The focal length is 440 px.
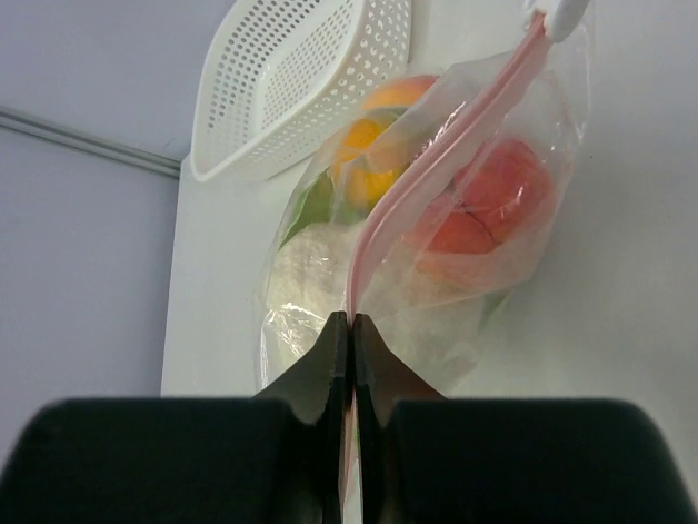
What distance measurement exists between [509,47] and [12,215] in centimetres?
80.6

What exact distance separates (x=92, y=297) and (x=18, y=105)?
0.344m

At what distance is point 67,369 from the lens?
0.731m

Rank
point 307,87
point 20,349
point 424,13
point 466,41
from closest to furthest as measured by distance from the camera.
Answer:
point 466,41 < point 424,13 < point 307,87 < point 20,349

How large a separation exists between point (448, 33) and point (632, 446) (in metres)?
0.417

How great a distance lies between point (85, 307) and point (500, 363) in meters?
0.748

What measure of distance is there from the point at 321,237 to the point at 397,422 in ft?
0.554

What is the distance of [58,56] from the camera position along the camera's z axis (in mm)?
644

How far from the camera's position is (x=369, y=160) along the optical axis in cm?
20.6

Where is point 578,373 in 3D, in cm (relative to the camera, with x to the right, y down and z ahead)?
(13.4, 6.5, 25.0)

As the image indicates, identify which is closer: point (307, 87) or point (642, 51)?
point (642, 51)

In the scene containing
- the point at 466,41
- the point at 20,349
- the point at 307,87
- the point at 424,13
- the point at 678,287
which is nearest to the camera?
the point at 678,287

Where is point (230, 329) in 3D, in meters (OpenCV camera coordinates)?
(-0.164, 0.094, 0.604)

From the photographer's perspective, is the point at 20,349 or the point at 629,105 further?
the point at 20,349

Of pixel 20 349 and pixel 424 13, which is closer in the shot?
pixel 424 13

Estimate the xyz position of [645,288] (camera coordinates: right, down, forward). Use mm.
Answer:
(161, 14, 232)

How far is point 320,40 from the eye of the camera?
0.544 metres

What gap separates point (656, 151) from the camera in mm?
240

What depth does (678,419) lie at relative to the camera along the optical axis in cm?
21.0

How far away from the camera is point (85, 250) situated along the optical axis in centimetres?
79.6

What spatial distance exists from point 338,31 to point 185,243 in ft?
1.560

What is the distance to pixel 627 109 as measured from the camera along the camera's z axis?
0.256 m

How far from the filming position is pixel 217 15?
592 millimetres
